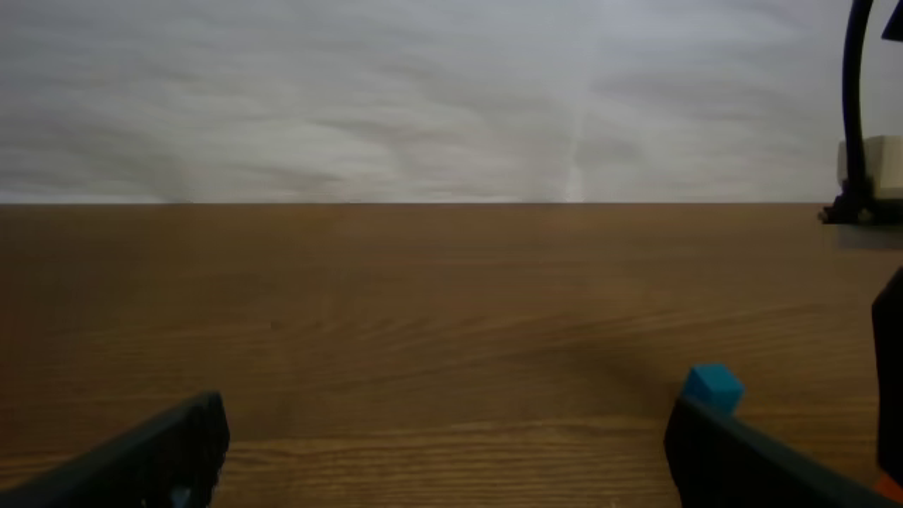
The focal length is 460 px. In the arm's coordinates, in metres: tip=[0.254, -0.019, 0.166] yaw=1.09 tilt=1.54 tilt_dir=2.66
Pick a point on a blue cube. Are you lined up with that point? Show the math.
Blue cube: pixel (716, 385)
Going straight down, the gripper lands: below the image
Gap right in the image: about 0.189 m
Gap up in the image: about 0.183 m
Image right, in the arm's axes = (cos(yaw), sin(yaw)) = (cos(1.09), sin(1.09)) = (0.462, 0.887)
Image up, in the arm's axes = (-sin(yaw), cos(yaw)) = (-0.887, 0.462)
Move = gap right * image right + gap up * image up = 0.189 * (0.462, 0.887) + 0.183 * (-0.887, 0.462) = (-0.075, 0.252) m
Target = tip + move = (0.254, -0.019) + (-0.075, 0.252) = (0.179, 0.233) m
Length of the move = sqrt((-0.075)^2 + 0.252^2) = 0.263 m
Lined up (within 0.02 m)? 0.263 >= 0.02, so no
